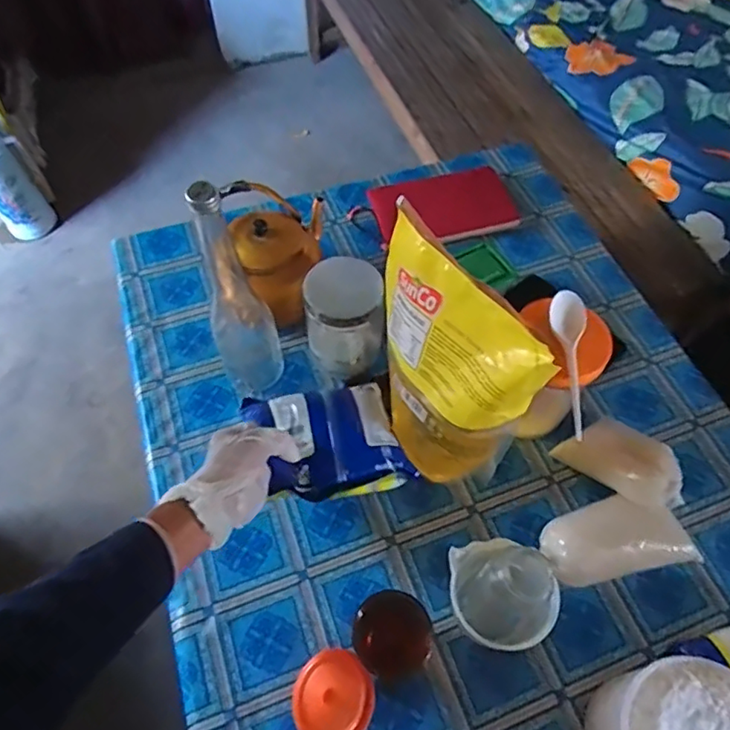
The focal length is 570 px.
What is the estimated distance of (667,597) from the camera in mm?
582

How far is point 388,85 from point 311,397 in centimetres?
114.6

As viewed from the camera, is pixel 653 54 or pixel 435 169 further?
pixel 653 54

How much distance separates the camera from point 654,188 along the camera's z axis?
1.27m

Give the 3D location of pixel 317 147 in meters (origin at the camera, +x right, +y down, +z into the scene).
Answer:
(-0.153, -0.693, 1.819)

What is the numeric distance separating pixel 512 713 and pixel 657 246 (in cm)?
114.1

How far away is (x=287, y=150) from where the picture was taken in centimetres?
179.9

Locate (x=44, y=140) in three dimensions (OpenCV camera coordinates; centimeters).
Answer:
(-93.9, -65.6, 167.1)

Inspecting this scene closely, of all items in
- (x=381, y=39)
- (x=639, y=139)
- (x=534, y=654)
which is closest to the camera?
(x=534, y=654)

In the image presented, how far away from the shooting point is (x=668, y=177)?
122.7 centimetres

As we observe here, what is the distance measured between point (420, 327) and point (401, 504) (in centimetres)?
21.8

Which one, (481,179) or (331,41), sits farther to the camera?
(331,41)

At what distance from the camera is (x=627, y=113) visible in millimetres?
1304

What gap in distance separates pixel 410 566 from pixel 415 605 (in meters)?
0.10

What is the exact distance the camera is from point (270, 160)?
176.1cm

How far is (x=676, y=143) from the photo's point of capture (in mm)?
1220

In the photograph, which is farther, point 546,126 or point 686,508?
point 546,126

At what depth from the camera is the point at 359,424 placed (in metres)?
0.61

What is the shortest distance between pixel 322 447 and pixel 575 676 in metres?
0.33

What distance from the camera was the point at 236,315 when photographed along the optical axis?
654 millimetres

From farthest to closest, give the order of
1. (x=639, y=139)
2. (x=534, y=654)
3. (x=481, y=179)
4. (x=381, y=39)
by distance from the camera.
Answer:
(x=381, y=39), (x=639, y=139), (x=481, y=179), (x=534, y=654)

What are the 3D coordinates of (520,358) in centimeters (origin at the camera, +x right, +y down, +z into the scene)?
(12.0, -0.5, 44.0)

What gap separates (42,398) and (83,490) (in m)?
0.28
